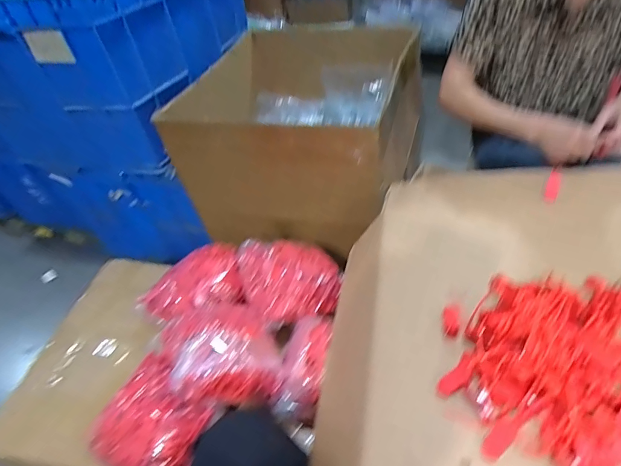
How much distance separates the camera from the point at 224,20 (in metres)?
1.165

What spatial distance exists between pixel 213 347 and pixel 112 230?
3.159ft

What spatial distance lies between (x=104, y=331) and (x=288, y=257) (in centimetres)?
43.4

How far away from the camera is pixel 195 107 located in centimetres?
101.8

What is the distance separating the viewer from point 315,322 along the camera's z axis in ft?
2.406

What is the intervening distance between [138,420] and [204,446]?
7.84 inches

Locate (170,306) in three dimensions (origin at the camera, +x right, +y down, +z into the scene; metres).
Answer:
(-0.266, 0.143, 0.814)

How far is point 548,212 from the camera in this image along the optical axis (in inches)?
25.83

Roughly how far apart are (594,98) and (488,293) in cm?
60.8

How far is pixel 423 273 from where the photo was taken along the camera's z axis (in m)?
0.613

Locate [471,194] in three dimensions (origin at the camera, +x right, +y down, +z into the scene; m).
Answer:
(0.308, -0.073, 0.747)

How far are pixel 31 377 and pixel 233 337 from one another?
0.509 m

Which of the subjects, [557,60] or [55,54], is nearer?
[557,60]

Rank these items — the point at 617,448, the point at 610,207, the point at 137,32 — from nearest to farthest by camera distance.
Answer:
the point at 617,448 < the point at 610,207 < the point at 137,32

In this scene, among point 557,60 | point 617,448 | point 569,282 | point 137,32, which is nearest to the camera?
point 617,448

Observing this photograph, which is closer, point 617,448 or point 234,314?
point 617,448

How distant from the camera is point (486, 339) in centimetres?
50.3

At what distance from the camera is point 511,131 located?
78.6 centimetres

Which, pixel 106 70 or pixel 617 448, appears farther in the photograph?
pixel 106 70

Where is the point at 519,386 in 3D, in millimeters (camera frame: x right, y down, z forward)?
(248, 182, 458)

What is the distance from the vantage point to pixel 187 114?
997 mm

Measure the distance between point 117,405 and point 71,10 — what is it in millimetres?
722

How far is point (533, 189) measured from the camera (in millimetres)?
710
